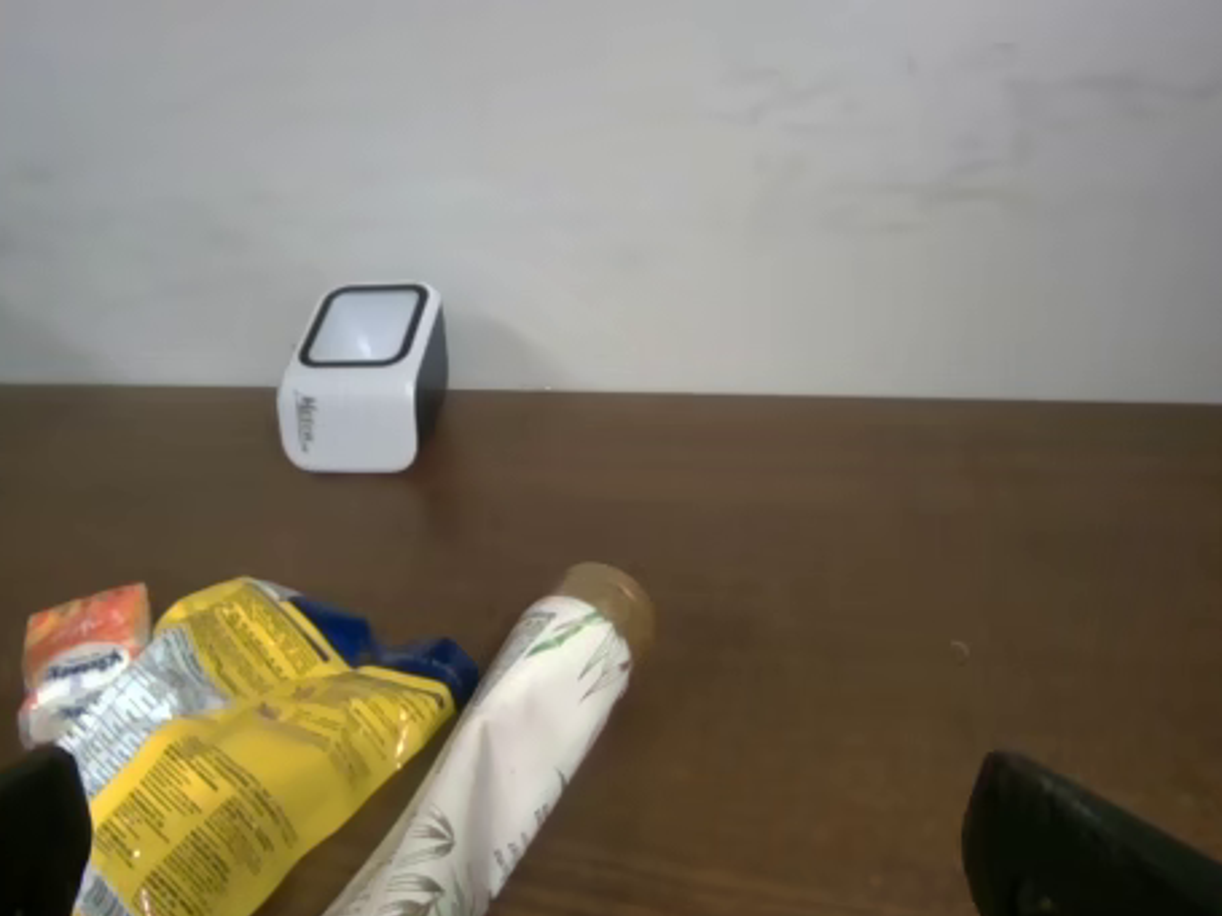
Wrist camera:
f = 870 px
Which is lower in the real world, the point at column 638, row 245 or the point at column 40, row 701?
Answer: The point at column 40, row 701.
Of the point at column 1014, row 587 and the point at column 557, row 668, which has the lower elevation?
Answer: The point at column 1014, row 587.
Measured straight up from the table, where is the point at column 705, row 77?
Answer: About 207 mm.
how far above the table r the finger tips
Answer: About 175 mm.
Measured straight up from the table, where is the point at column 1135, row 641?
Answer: About 0 mm.
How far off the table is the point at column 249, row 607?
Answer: About 32 mm.
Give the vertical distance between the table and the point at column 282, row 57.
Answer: About 238 mm.
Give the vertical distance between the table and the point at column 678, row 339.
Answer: About 41 mm.
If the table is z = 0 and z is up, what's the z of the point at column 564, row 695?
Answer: About 42 mm.
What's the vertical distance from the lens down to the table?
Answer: About 251 mm.
